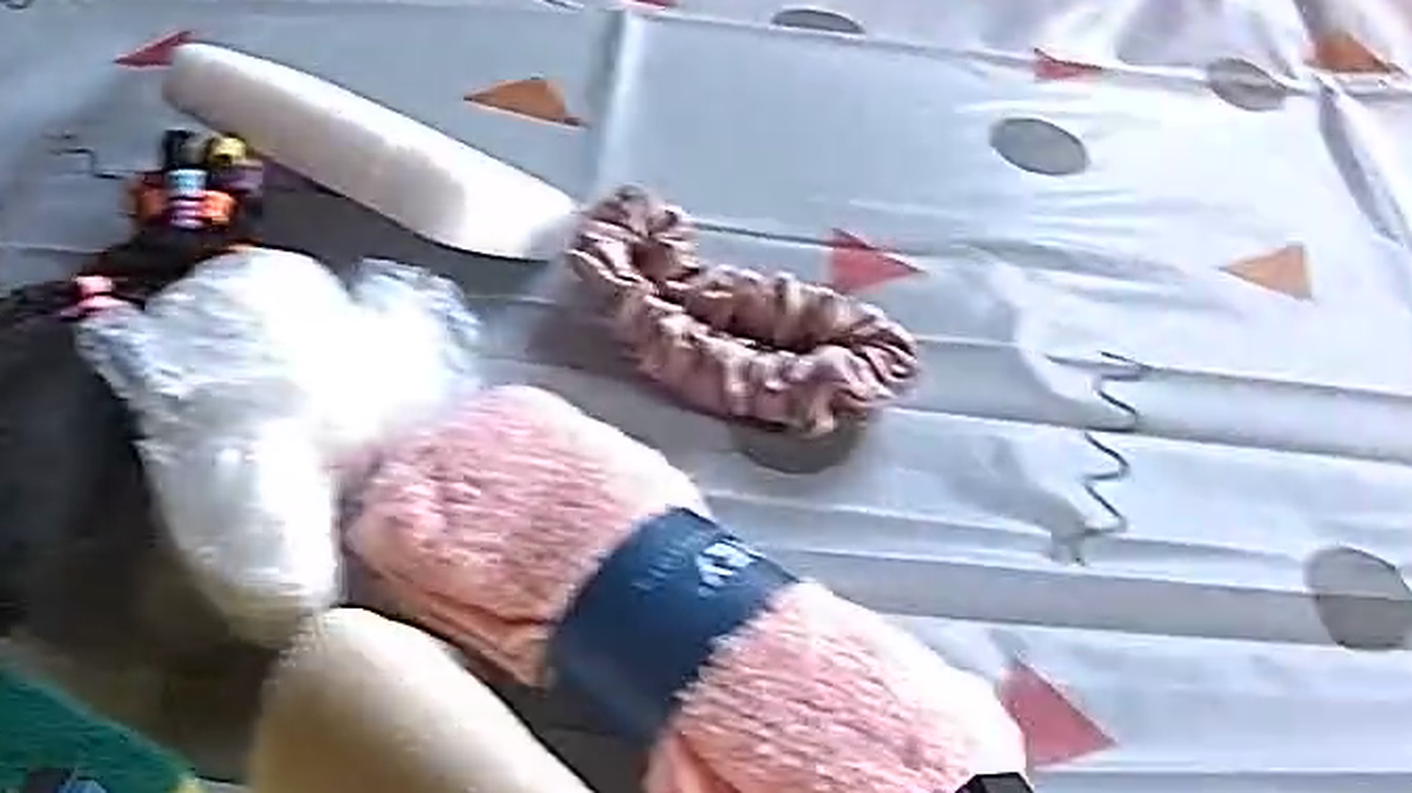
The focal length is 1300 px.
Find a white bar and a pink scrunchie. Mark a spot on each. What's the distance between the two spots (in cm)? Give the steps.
White bar: pixel (343, 156), depth ≈ 28.5 cm
Pink scrunchie: pixel (741, 326), depth ≈ 29.1 cm
Offset across the image ≈ 9.8 cm
Depth offset = 29.1 − 28.5 = 0.6 cm
Distance = √(offset across the image² + depth offset²) = √(9.8² + 0.6²) = 9.8 cm
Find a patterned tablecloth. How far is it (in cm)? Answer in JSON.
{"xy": [1264, 275], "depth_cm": 31.4}
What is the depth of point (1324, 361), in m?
0.29
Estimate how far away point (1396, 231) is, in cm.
32.4
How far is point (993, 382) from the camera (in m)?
0.29
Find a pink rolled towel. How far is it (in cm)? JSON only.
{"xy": [701, 651], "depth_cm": 20.5}
